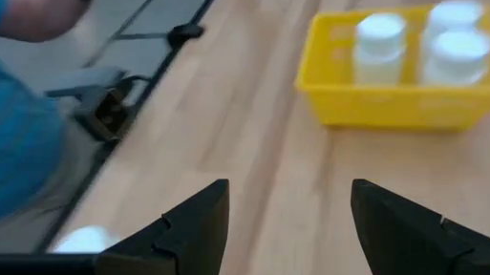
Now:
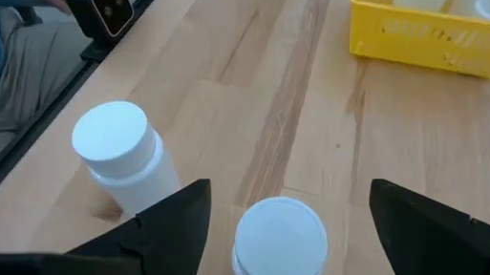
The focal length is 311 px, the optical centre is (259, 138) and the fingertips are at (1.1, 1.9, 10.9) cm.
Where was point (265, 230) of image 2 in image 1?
out of view
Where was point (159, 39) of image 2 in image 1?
[153, 134]
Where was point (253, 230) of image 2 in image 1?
out of view
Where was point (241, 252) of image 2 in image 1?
out of view
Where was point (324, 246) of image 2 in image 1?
out of view
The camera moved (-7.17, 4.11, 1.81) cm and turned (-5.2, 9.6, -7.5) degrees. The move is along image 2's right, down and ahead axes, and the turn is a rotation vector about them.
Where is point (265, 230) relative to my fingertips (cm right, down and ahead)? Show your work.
Match in image 1: out of view, so can't triangulate
Estimated depth ~ 12.2 cm
Right of the camera = (x - centre x) * depth / focal length = (265 - 259) * 12.2 / 311 = 0.2 cm
Down from the camera = (y - centre y) * depth / focal length = (230 - 138) * 12.2 / 311 = 3.6 cm
Offset = (right, down, depth) - fingertips = (0.2, 3.6, 12.2) - (1.1, 1.9, 10.9) = (-0.9, 1.7, 1.3) cm
Between the fingers? no
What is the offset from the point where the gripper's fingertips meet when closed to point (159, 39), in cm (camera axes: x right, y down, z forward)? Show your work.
Match in image 1: (153, 134)
Lens distortion: small
Corrected for the turn = (153, 134) rotated by (5.2, -9.6, 7.5) degrees = (93, 86)
Disparity in x = 93 - 159 = -66 px
Pixels from centre = 93 - 259 = -166 px
Depth = (focal length * move right - pixels from centre * move ahead) / disparity = (311 * (-7.17) - (-166) * 1.81) / (-66) = (-2229.87 - (-300.46)) / (-66) = -1929.41 / (-66) = 29.2 cm
Right of the camera = (x - centre x) * depth / focal length = (159 - 259) * 29.2 / 311 = -9.4 cm
Down from the camera = (y - centre y) * depth / focal length = (39 - 138) * 29.2 / 311 = -9.3 cm
Offset = (right, down, depth) - fingertips = (-9.4, -9.3, 29.2) - (1.1, 1.9, 10.9) = (-10.5, -11.2, 18.3) cm
Between the fingers? no
